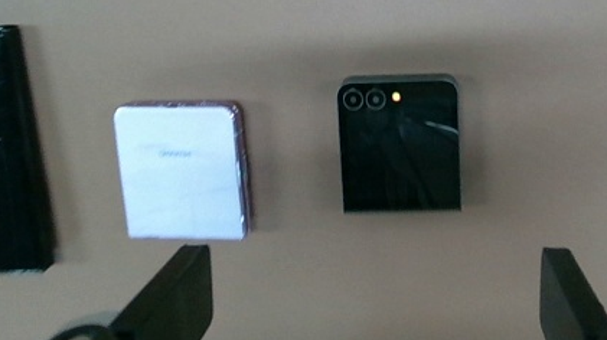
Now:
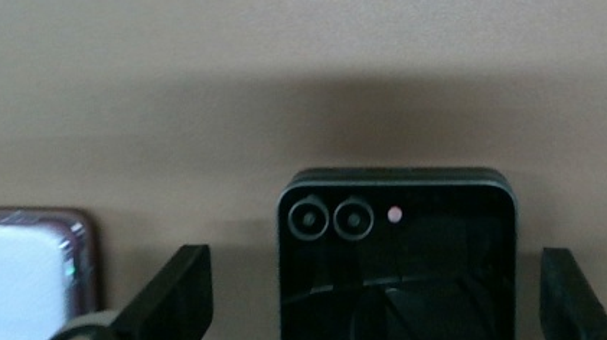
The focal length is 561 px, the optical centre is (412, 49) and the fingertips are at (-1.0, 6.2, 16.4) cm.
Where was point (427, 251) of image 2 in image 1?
[413, 115]
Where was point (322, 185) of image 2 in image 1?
[358, 83]
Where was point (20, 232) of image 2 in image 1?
[210, 109]
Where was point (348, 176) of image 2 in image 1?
[371, 78]
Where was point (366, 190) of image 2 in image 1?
[381, 85]
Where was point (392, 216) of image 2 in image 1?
[394, 97]
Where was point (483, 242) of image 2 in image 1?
[441, 111]
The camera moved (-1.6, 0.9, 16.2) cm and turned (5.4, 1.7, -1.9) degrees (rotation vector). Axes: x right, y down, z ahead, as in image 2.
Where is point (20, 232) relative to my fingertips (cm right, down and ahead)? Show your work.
Same point in image 1: (210, 109)
Lens distortion: small
Corrected for the turn = (210, 109) rotated by (-5.4, -1.7, 1.9) degrees = (185, 157)
Shift in x = 185 - 20 = 165 px
Pixels from centre = 185 - 412 = -227 px
Depth = (focal length × move right - pixels from centre × move ahead) / shift = (561 × (-1.6) - (-227) × 16.2) / 165 = (-897.6 - (-3677.4)) / 165 = 2779.8 / 165 = 16.8 cm
Right of the camera ≈ -11.9 cm
Down from the camera ≈ 5.6 cm
From the fingertips = (right, down, depth) - fingertips = (-11.9, 5.6, 16.8) - (-1.0, 6.2, 16.4) = (-10.9, -0.6, 0.4) cm
Between the fingers? no
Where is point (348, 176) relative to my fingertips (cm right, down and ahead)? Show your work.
Same point in image 1: (371, 78)
Lens distortion: small
Corrected for the turn = (371, 78) rotated by (-5.4, -1.7, 1.9) degrees = (352, 130)
Shift in y = 130 - 176 = -46 px
Pixels from centre = 130 - 49 = 81 px
Depth = (focal length × move down - pixels from centre × move ahead) / shift = (561 × 0.9 - 81 × 16.2) / (-46) = (504.9 - 1312.2) / (-46) = -807.3 / (-46) = 17.6 cm
Right of the camera = (x - centre x) × depth / focal length = (348 - 412) × 17.6 / 561 = -2.0 cm
Down from the camera = (y - centre y) × depth / focal length = (176 - 49) × 17.6 / 561 = 4.0 cm
From the fingertips = (right, down, depth) - fingertips = (-2.0, 4.0, 17.6) - (-1.0, 6.2, 16.4) = (-1.0, -2.2, 1.2) cm
Between the fingers? no
